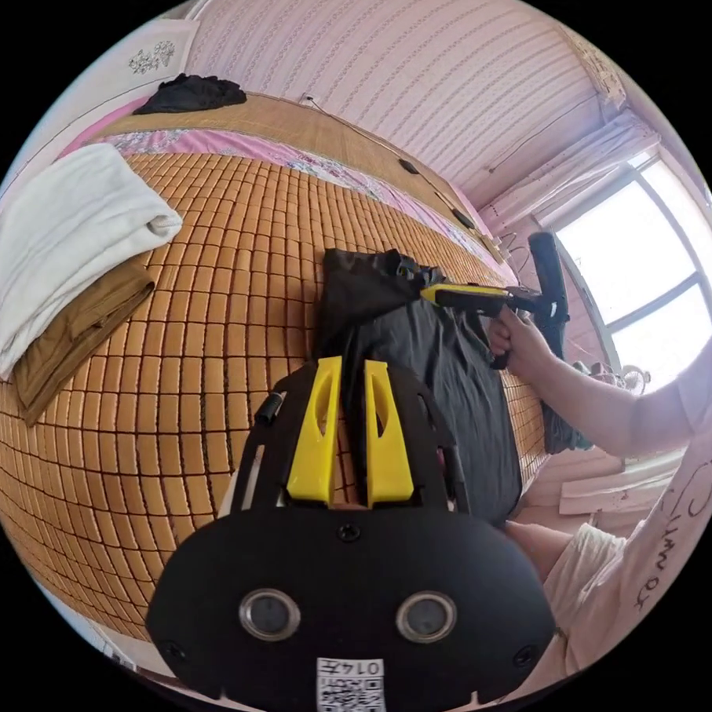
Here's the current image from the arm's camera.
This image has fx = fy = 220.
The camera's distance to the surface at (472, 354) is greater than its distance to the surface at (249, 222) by 7.6 inches.
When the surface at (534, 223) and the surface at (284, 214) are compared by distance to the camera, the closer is the surface at (284, 214).
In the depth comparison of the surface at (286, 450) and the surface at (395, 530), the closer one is the surface at (395, 530).
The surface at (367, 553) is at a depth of 1.6 inches.
